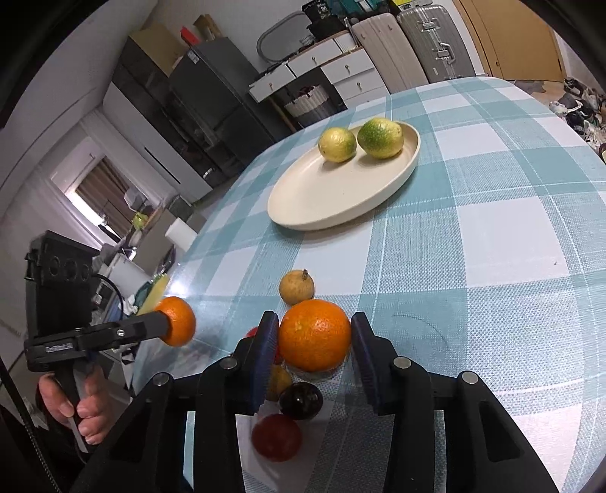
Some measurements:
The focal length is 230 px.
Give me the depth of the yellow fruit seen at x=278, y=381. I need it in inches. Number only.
5

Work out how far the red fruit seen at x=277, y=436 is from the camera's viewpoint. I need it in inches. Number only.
4

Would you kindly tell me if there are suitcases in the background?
Yes, there are suitcases standing near the back of the room.

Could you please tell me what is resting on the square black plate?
The plate is round and cream-coloured; two green fruits are on it.

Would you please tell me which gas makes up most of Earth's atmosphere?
Nitrogen

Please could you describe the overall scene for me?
A black gripper is positioned around an orange fruit on a table with a checked cloth, with several smaller fruits nearby. A plate of green fruits sits further back, and a hand holding another gripper device with an orange fruit is at the left. Behind the table are a white desk, suitcases, a dark fridge-like cabinet and some shoes.

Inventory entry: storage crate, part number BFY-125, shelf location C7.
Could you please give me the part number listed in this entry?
BFY-125

